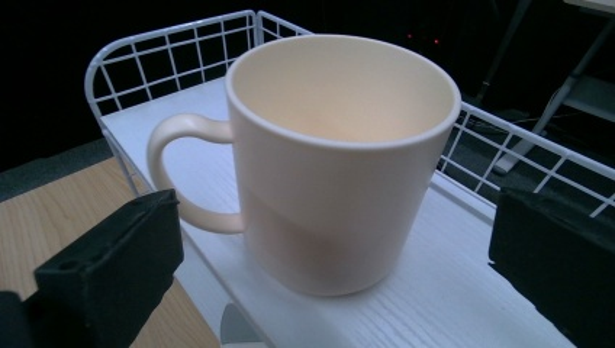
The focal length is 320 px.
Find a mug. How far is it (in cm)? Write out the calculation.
Location: (344, 105)
Opposite edges: (251, 254), (342, 34)
Span in the image = √((342 − 251)² + (254 − 34)²) = 238 px
Actual span ≈ 10.6 cm
Distance = focal length × actual span / span in the image = 320 × 10.6 / 238 = 14.3 cm
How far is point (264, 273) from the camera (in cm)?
15.2
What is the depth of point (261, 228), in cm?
12.2
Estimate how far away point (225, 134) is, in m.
0.107
